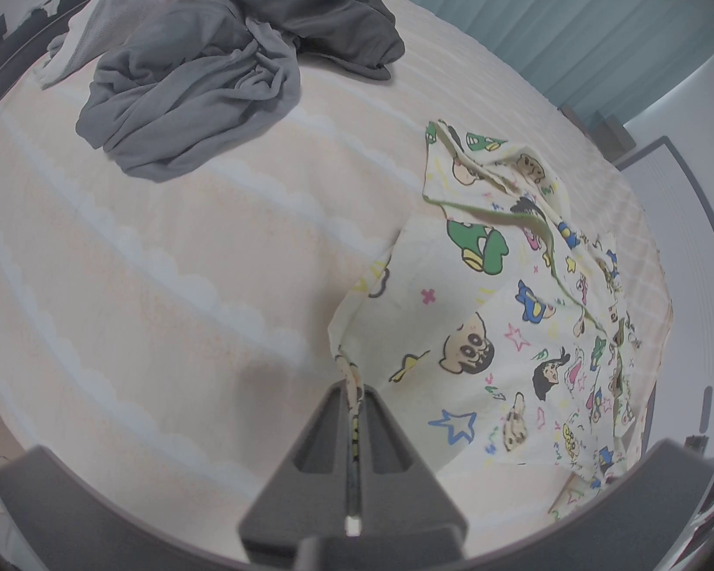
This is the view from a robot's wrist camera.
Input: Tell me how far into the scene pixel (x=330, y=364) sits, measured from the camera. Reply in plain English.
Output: I'd say 0.117 m.
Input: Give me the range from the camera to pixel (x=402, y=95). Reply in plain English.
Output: I'd say 0.206 m.
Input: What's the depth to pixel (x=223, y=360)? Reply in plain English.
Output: 0.101 m from the camera.
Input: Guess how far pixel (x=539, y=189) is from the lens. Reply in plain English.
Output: It's about 0.205 m away.
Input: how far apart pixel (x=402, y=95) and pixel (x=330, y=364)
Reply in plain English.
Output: It's about 0.283 m.
